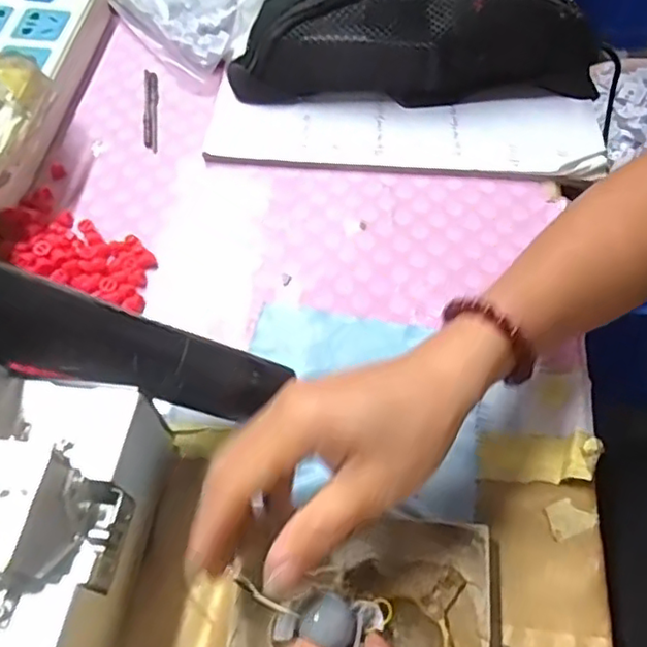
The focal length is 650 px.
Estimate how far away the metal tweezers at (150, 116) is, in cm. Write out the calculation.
Edges: (151, 72), (149, 149)
Real span across the line of sight ≈ 5.8 cm
Apparent span = √((151 - 149)² + (149 - 72)²) = 77 px
Distance = focal length · real span / apparent span = 650 · 5.8 / 77 = 49.0 cm
